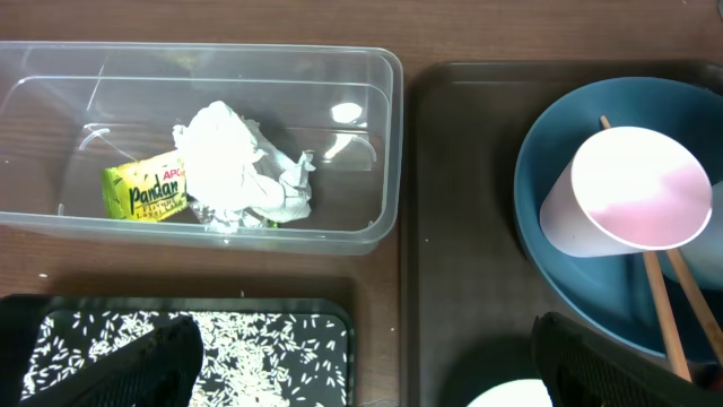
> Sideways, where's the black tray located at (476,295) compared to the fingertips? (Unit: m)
Right by 0.086 meters
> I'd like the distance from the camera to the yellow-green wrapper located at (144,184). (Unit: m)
0.309 meters
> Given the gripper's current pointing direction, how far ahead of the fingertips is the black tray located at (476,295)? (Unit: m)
0.150 meters
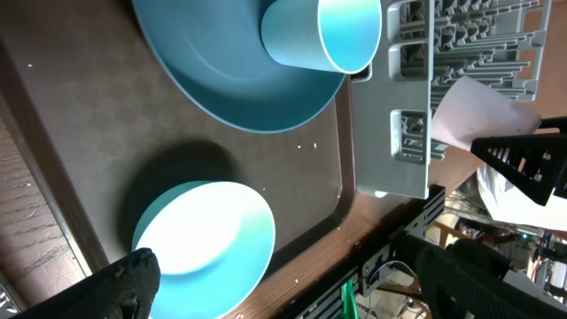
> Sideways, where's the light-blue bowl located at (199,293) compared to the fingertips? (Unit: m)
Left by 0.076 meters
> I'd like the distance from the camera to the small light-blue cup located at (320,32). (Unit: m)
0.195 meters
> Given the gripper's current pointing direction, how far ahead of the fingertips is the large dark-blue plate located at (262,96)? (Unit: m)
0.200 meters
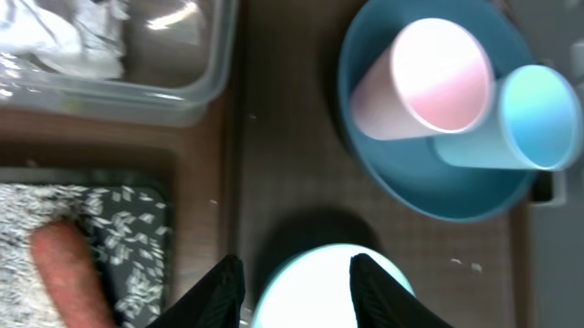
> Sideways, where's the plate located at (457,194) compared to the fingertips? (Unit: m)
Right by 0.147 meters
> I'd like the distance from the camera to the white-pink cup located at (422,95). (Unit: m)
0.244 meters
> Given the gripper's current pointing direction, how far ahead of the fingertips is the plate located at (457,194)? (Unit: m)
0.156 meters
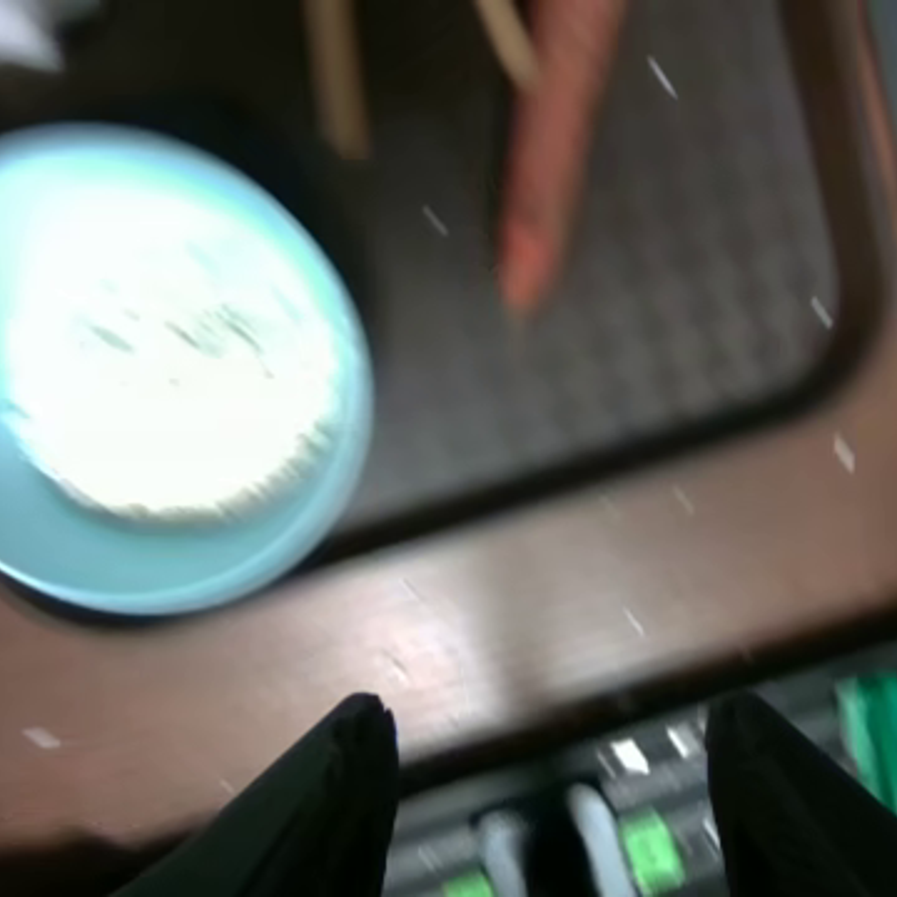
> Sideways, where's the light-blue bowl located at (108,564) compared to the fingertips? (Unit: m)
Left by 0.121 meters
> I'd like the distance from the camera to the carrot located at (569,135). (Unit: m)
0.232 meters
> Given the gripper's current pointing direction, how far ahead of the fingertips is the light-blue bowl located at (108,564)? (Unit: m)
0.116 meters
